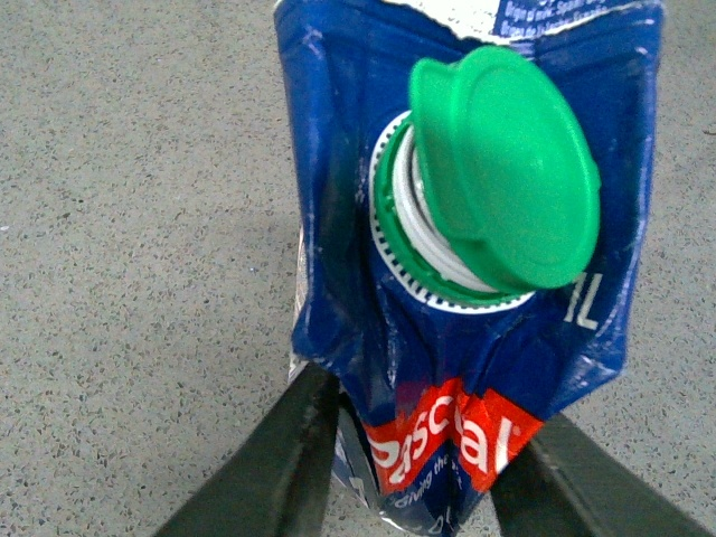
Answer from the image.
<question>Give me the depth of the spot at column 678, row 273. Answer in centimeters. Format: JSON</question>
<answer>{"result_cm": 28}</answer>
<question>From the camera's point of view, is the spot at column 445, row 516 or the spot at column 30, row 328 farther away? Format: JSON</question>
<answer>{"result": "spot at column 30, row 328"}</answer>
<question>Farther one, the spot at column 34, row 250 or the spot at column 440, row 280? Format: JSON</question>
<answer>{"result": "spot at column 34, row 250"}</answer>
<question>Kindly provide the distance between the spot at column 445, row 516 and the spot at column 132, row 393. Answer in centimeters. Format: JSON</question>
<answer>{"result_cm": 19}</answer>
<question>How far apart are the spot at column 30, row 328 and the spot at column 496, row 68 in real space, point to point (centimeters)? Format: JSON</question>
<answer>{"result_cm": 26}</answer>
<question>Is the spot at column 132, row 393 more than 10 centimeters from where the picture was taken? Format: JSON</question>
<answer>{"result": true}</answer>
